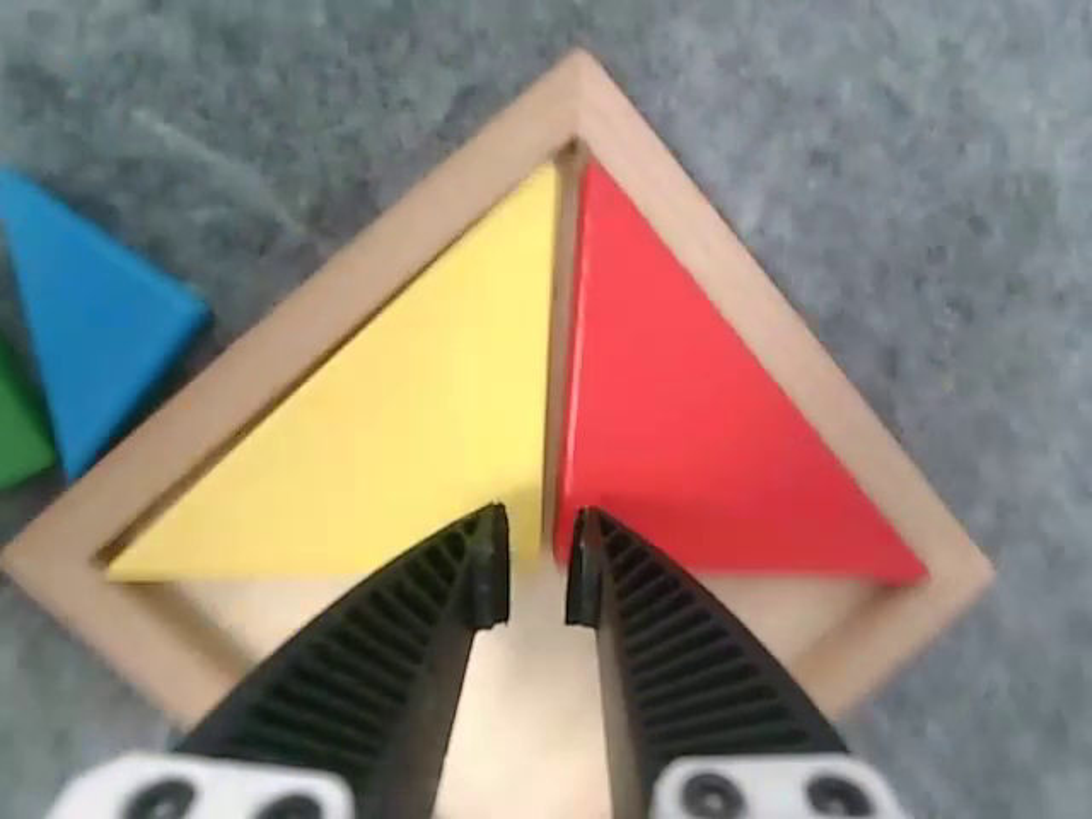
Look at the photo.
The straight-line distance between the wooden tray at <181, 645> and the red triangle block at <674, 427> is 0.090 m.
